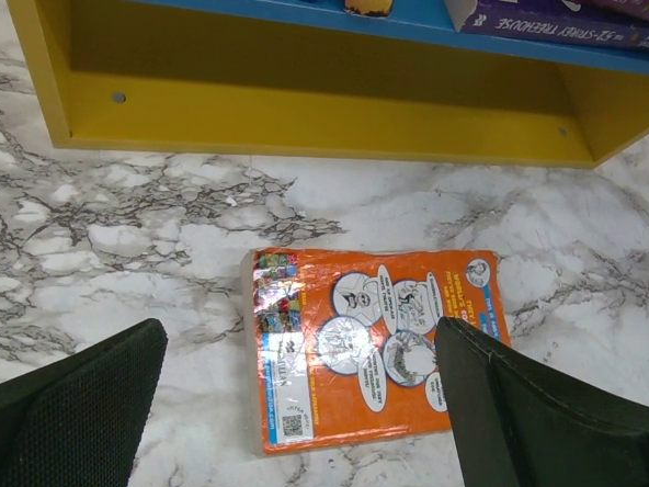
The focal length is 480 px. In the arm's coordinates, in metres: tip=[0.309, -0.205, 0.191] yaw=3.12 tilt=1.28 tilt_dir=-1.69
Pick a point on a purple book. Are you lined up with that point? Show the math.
Purple book: pixel (610, 26)
Going straight down, the gripper lands at: (220, 399)
Offset right in the image ~ 0.205 m
Offset up in the image ~ 0.218 m
Image right, in the arm's axes = (cos(yaw), sin(yaw)) = (cos(3.12), sin(3.12)) = (-1.000, 0.022)
Image up, in the arm's axes = (-sin(yaw), cos(yaw)) = (-0.022, -1.000)
Move = offset right * image right + offset up * image up = 0.205 * (-1.000, 0.022) + 0.218 * (-0.022, -1.000) = (-0.210, -0.213) m
Goal = tip + move = (0.309, -0.205) + (-0.210, -0.213) = (0.099, -0.418) m
Distance to move = sqrt((-0.210)**2 + (-0.213)**2) = 0.299 m
Lined up (within 0.02 m)? 0.299 >= 0.02, so no
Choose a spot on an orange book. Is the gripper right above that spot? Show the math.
Orange book: pixel (345, 309)
Going straight down, the gripper lands at: (220, 399)
Offset right in the image ~ 0.076 m
Offset up in the image ~ 0.060 m
Image right, in the arm's axes = (cos(yaw), sin(yaw)) = (cos(3.12), sin(3.12)) = (-1.000, 0.022)
Image up, in the arm's axes = (-sin(yaw), cos(yaw)) = (-0.022, -1.000)
Move = offset right * image right + offset up * image up = 0.076 * (-1.000, 0.022) + 0.060 * (-0.022, -1.000) = (-0.077, -0.058) m
Goal = tip + move = (0.309, -0.205) + (-0.077, -0.058) = (0.232, -0.263) m
Distance to move = sqrt((-0.077)**2 + (-0.058)**2) = 0.096 m
Lined up (within 0.02 m)? 0.096 >= 0.02, so no
